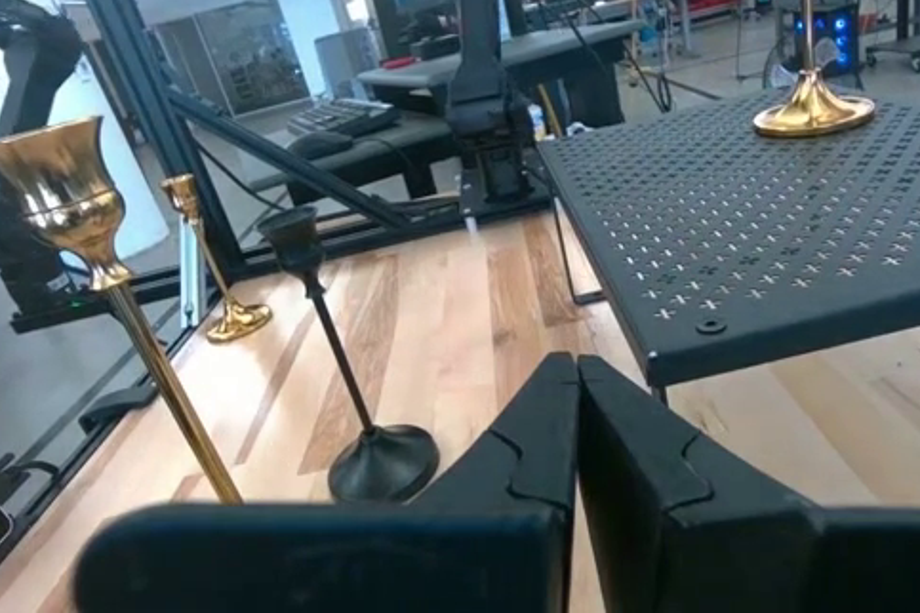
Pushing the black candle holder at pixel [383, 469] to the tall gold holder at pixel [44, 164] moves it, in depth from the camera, closer
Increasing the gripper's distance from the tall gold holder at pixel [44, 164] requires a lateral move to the right.
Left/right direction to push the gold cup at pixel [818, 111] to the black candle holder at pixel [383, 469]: left.
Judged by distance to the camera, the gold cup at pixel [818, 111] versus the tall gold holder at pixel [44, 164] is farther.
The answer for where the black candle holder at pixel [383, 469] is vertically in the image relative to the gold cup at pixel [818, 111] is down.
